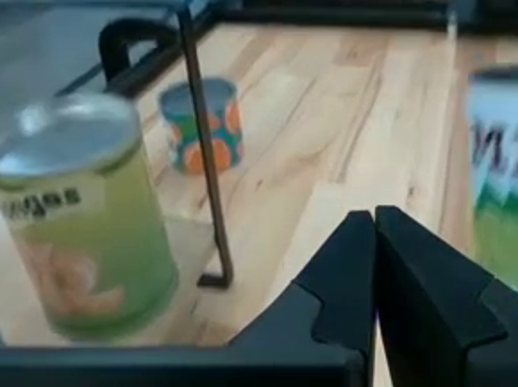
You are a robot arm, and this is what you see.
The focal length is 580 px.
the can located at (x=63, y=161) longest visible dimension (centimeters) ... 11.3
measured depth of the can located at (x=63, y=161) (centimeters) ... 23.0
